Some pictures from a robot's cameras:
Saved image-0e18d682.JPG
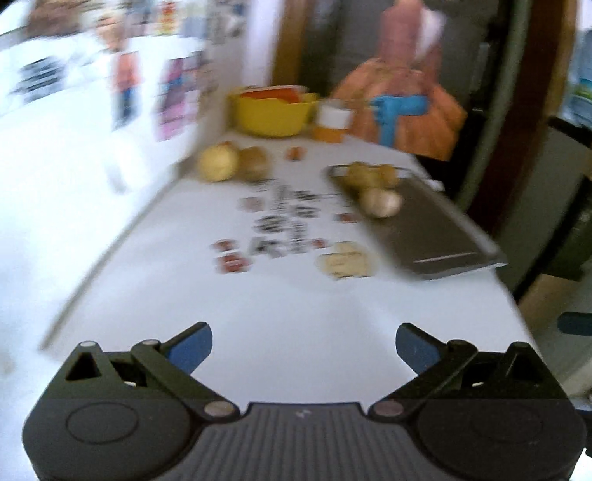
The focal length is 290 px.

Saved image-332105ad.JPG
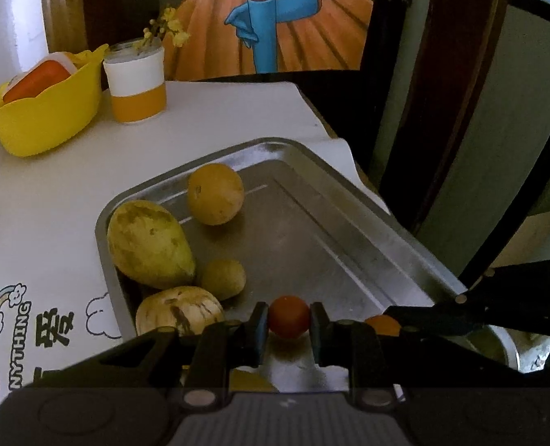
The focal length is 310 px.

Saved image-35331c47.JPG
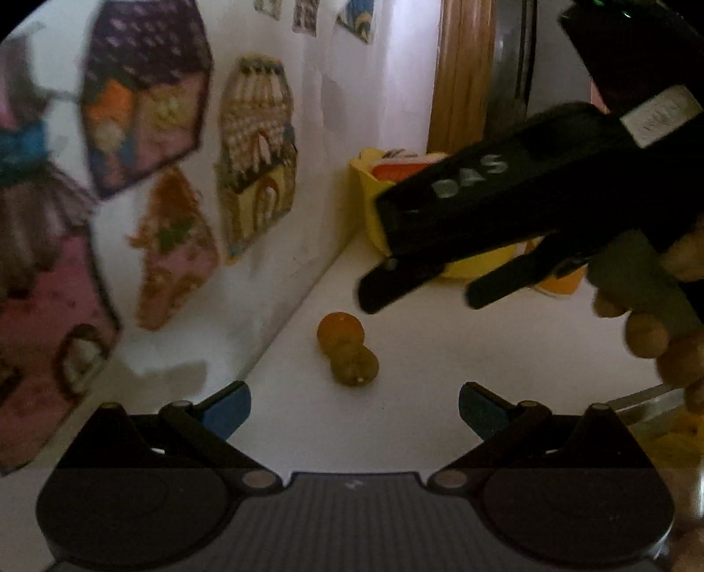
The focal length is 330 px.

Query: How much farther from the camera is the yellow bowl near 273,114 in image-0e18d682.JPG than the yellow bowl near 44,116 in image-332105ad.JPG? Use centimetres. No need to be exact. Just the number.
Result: 30
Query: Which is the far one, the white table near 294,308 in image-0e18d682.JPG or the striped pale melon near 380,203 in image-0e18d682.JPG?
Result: striped pale melon
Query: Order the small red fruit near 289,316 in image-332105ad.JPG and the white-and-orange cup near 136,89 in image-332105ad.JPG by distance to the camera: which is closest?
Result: small red fruit
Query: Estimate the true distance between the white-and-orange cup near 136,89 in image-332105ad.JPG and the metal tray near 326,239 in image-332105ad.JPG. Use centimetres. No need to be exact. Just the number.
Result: 30
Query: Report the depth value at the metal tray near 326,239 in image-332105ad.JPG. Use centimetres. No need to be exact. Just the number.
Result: 23
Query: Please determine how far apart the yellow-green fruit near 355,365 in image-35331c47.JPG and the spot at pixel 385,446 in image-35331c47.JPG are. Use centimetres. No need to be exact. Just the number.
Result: 5
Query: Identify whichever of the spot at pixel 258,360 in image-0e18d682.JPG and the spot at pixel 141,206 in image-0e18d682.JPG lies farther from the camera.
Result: spot at pixel 141,206 in image-0e18d682.JPG
